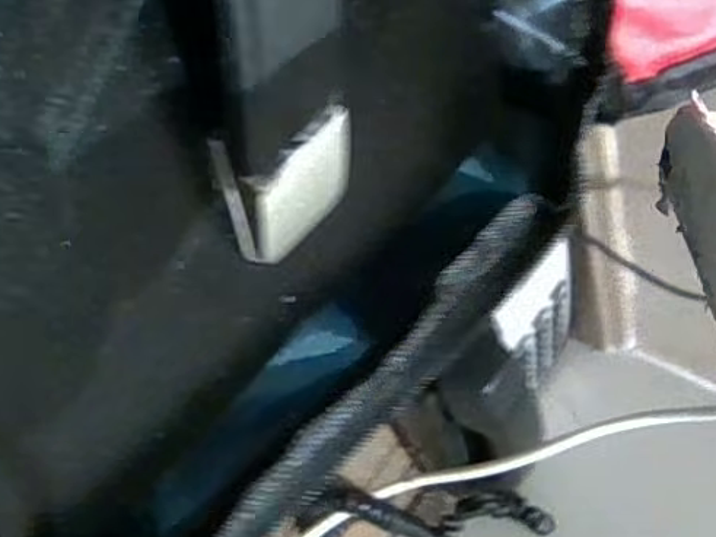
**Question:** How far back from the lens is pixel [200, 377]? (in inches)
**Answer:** I'd estimate 8.3 inches.

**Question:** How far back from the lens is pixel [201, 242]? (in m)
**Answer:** Maybe 0.193 meters.

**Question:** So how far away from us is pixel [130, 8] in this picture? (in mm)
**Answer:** 152 millimeters from the camera.

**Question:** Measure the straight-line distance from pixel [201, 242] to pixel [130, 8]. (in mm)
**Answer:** About 56 millimeters apart.

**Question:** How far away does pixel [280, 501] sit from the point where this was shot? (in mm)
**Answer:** Roughly 209 millimeters from the viewpoint.

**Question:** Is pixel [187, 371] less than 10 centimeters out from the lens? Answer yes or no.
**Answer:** No

